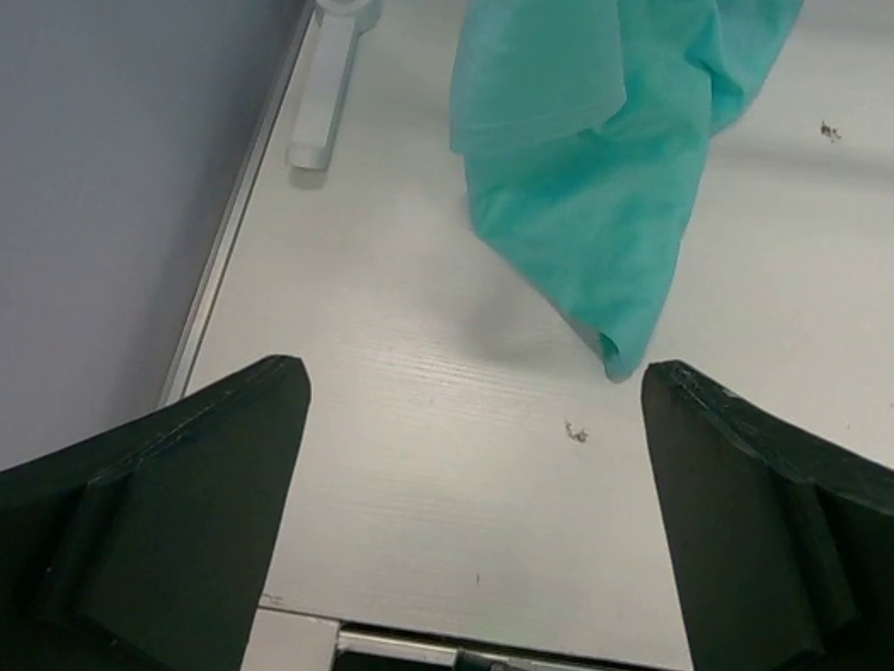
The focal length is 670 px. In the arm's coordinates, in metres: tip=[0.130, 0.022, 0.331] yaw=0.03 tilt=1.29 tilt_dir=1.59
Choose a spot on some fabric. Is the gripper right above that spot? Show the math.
Fabric: pixel (559, 17)
Going straight down, the gripper lands at: (472, 511)
Offset right in the picture ≈ 0.034 m
Offset up in the picture ≈ 0.188 m
Picture right, in the arm's axes = (cos(yaw), sin(yaw)) = (cos(0.03), sin(0.03)) = (1.000, 0.030)
Picture up, in the arm's axes = (-sin(yaw), cos(yaw)) = (-0.030, 1.000)
Move = offset right * picture right + offset up * picture up = 0.034 * (1.000, 0.030) + 0.188 * (-0.030, 1.000) = (0.028, 0.189) m
New position = tip + move = (0.130, 0.022) + (0.028, 0.189) = (0.158, 0.211) m
Length of the move = sqrt(0.028^2 + 0.189^2) = 0.191 m
Lined up (within 0.02 m)? 0.191 >= 0.02, so no
